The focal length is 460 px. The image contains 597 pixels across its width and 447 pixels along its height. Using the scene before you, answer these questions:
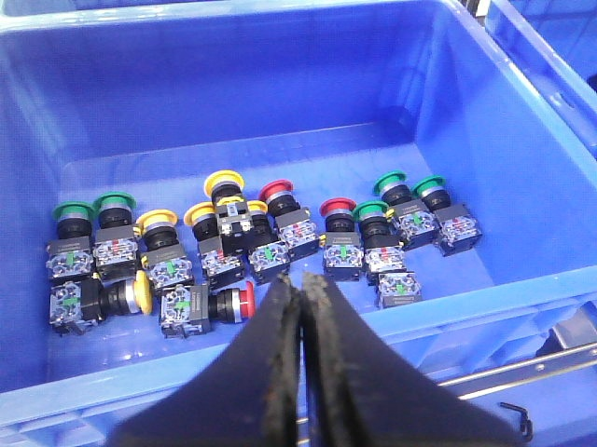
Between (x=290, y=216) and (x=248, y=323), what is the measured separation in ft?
1.171

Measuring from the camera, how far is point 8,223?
349mm

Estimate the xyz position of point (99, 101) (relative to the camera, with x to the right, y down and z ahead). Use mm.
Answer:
(-196, -100, 451)

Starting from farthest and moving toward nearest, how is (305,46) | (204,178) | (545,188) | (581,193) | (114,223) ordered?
(204,178) → (305,46) → (114,223) → (545,188) → (581,193)

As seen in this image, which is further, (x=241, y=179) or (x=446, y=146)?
(x=446, y=146)

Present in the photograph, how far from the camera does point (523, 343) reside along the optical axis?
34.6 centimetres

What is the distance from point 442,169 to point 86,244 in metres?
0.364

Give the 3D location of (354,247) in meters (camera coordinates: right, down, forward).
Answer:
(0.051, 0.041, 0.422)

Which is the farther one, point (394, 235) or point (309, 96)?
point (309, 96)

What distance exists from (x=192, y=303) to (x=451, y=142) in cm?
30.1

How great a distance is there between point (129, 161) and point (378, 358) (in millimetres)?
485

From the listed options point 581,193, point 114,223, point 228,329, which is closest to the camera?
point 581,193

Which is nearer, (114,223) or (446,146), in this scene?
(114,223)

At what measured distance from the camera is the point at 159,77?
446mm

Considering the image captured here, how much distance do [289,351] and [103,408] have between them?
0.189 meters

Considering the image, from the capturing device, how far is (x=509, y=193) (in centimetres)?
39.7

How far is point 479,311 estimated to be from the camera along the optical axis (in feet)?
0.814

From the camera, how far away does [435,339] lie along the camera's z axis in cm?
27.4

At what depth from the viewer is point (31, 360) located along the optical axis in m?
0.342

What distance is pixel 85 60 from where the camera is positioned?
0.414m

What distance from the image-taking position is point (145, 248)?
428 mm

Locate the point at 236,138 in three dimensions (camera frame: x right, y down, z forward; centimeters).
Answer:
(-7.3, -7.5, 53.3)

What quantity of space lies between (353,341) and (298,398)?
0.080 feet
